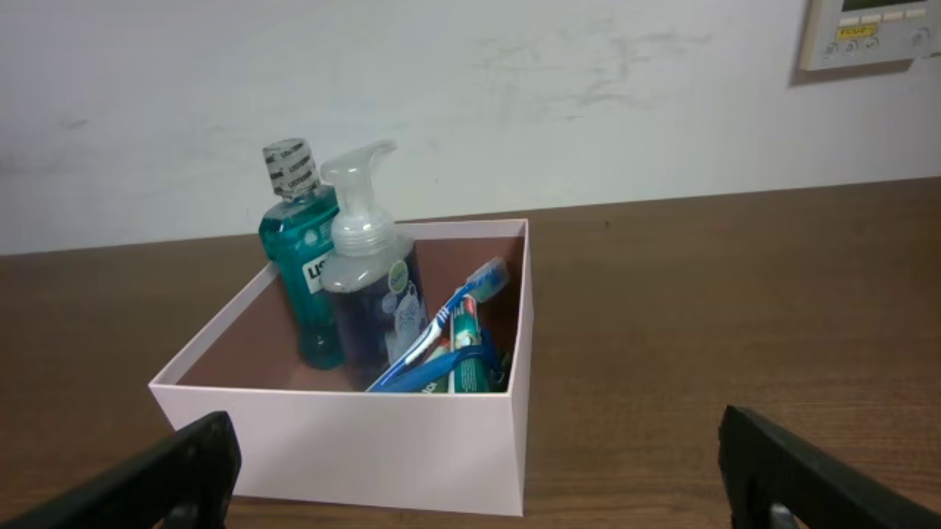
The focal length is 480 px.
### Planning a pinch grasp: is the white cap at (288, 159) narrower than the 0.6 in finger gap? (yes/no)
no

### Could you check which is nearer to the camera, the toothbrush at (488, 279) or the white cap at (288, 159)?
white cap

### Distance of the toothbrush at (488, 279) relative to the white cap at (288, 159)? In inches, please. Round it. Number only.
7

